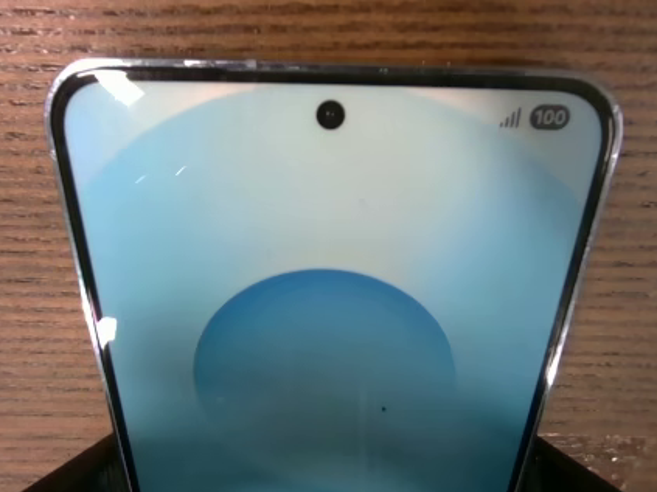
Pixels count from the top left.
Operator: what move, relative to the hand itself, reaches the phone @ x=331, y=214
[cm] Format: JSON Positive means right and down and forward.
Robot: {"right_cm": 0.2, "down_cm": -5.1, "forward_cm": -0.9}
